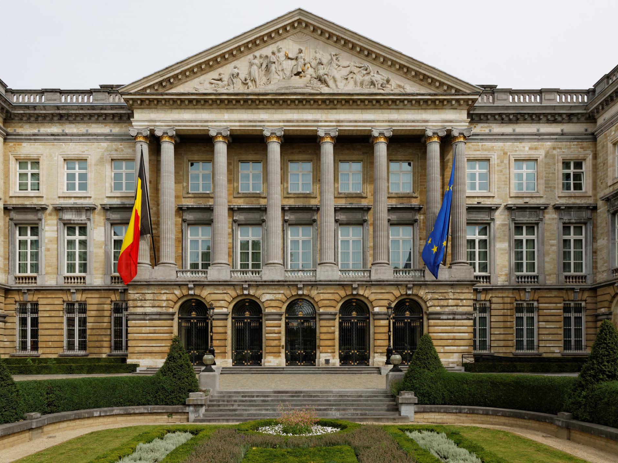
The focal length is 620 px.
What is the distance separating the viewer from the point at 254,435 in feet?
60.1

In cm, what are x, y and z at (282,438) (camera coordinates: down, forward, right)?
(598, 1798, -75)

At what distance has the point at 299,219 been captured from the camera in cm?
3937

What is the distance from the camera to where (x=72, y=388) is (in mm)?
22527

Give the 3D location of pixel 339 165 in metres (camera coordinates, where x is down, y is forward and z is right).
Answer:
(-4.29, 40.18, 1.99)

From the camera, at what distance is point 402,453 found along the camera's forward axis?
16.1m

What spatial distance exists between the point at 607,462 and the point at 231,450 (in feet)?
32.5

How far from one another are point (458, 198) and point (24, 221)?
27.3m

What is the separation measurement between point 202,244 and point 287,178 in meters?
6.85

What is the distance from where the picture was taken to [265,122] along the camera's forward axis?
124 feet

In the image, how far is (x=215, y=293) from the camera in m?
36.2

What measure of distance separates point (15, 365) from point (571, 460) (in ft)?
93.0

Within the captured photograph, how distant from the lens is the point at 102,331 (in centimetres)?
3900

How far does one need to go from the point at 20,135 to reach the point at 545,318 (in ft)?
117

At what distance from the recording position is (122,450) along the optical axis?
16.7 m

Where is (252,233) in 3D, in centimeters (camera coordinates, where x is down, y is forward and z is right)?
(13, 3962, -363)

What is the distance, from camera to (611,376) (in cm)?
1956

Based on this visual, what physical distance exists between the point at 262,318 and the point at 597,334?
20.4m
